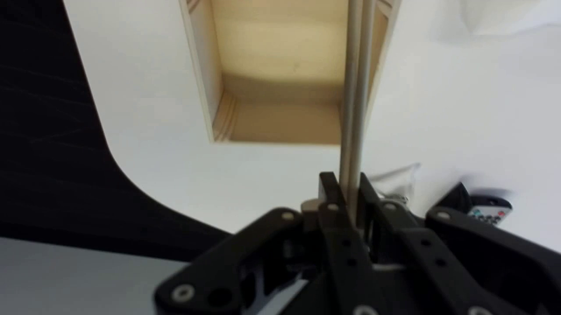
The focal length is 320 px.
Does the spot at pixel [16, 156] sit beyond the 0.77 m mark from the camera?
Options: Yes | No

Yes

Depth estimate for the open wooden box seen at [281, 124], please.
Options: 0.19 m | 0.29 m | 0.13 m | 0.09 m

0.29 m

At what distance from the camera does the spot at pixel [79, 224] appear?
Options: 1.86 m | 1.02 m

1.86 m

